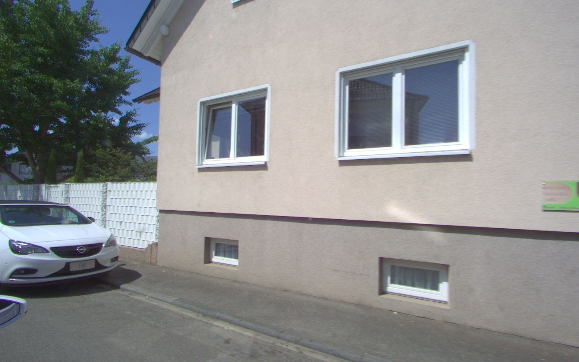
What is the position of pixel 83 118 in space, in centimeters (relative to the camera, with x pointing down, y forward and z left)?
(-338, 1521, 1057)

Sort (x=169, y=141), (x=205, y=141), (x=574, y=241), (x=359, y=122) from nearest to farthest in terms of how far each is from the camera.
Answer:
(x=574, y=241) < (x=359, y=122) < (x=205, y=141) < (x=169, y=141)

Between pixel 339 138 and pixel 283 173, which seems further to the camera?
pixel 283 173

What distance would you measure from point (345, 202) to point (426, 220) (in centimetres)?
116

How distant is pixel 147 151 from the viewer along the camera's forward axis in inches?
722

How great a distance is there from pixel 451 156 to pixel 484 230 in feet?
3.21

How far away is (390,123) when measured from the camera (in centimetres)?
468

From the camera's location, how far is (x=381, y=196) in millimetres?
4308

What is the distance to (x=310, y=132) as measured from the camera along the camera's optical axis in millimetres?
4956

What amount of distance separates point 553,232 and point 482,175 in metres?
0.92

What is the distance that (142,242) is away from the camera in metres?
7.46

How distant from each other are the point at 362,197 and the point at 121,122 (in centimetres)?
1568

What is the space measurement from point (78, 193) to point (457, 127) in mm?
10386

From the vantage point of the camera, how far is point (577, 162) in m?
3.25

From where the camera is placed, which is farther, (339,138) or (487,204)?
(339,138)

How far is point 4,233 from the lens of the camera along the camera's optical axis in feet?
15.7

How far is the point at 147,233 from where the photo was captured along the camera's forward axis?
741 cm

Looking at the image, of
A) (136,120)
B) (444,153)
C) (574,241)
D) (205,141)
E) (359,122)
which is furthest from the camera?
(136,120)

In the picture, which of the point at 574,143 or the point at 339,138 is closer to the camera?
the point at 574,143

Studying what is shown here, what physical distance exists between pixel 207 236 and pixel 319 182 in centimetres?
274

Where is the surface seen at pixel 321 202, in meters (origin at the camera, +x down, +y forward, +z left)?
(0.25, 4.79, -0.51)

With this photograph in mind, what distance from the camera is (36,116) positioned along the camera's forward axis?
39.2ft

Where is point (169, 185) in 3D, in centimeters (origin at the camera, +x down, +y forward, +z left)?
(-2, 673, 273)
